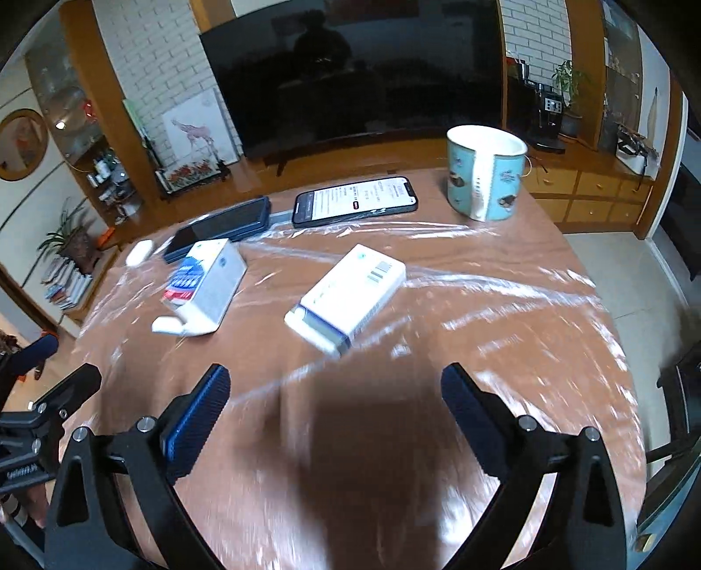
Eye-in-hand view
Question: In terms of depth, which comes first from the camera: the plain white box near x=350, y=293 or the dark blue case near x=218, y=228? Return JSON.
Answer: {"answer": "plain white box"}

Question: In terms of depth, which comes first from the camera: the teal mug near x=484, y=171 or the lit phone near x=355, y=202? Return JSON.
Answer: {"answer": "teal mug"}

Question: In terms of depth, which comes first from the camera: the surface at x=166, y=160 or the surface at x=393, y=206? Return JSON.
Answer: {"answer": "surface at x=393, y=206"}

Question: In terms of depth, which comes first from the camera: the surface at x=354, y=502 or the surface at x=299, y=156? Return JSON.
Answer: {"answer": "surface at x=354, y=502"}

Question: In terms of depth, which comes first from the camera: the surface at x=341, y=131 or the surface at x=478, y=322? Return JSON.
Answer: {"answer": "surface at x=478, y=322"}

